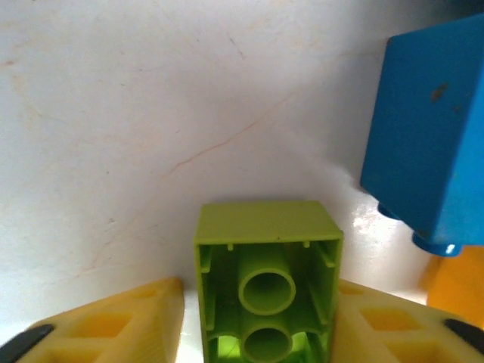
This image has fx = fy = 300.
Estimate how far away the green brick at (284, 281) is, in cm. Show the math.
Physical span ≈ 3.2 cm
Endpoints: (197, 281), (338, 281)
Span in the image = 338 - 197 = 141 px
Distance = focal length · physical span / span in the image = 300 · 3.2 / 141 = 6.8 cm
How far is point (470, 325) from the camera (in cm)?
6.1
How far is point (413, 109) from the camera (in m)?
0.059
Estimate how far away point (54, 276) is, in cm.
8.8
